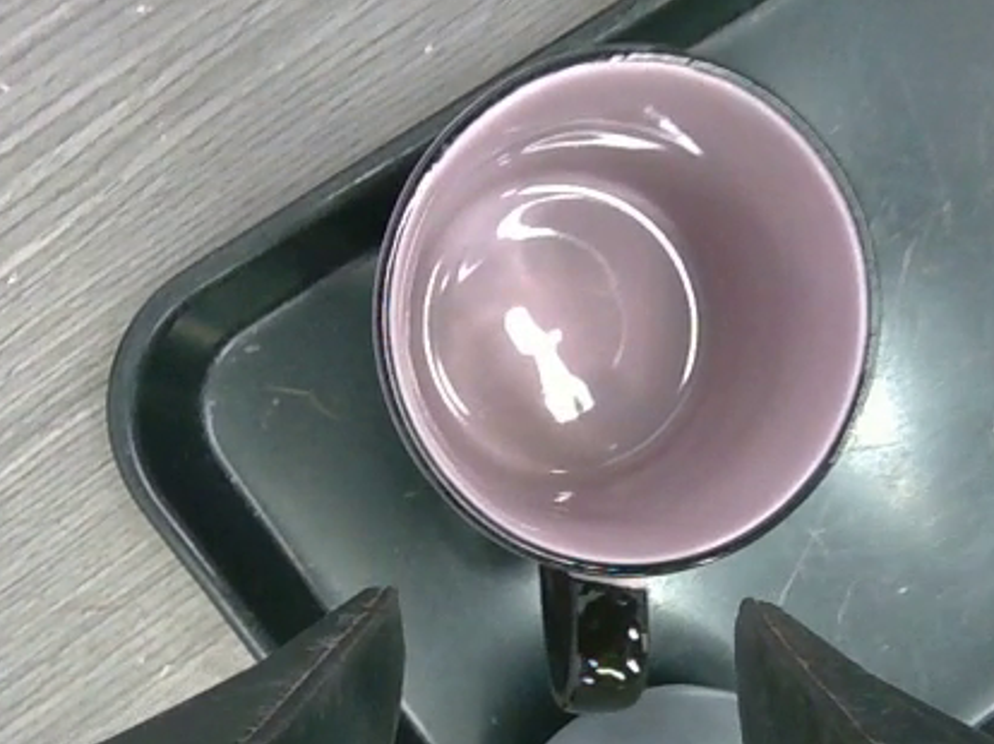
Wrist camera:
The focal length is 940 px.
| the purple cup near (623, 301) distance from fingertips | 111mm |
